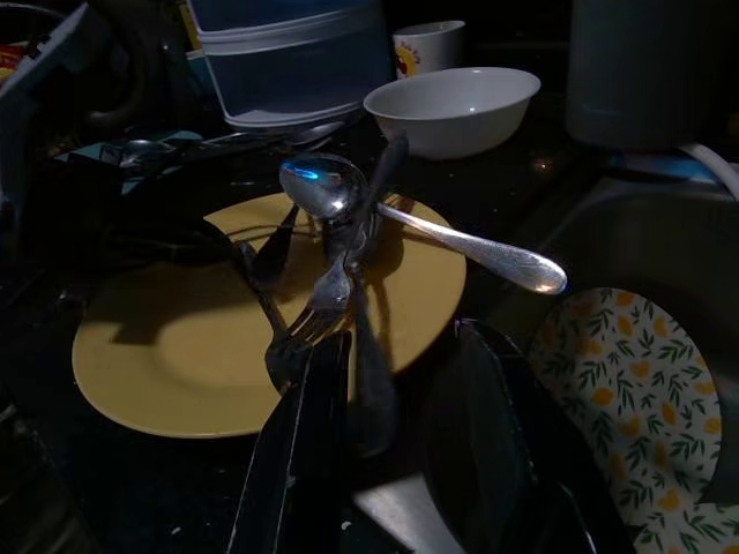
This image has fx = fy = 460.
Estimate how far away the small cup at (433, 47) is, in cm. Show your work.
Actual span ≈ 7.6 cm
Endpoints: (395, 53), (462, 44)
Apparent span = √((462 − 395)² + (53 − 44)²) = 68 px
Distance from the camera = focal length × actual span / apparent span = 460 × 7.6 / 68 = 51.4 cm
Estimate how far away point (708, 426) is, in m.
0.376
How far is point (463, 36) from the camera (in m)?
0.515
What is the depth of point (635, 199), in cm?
37.4
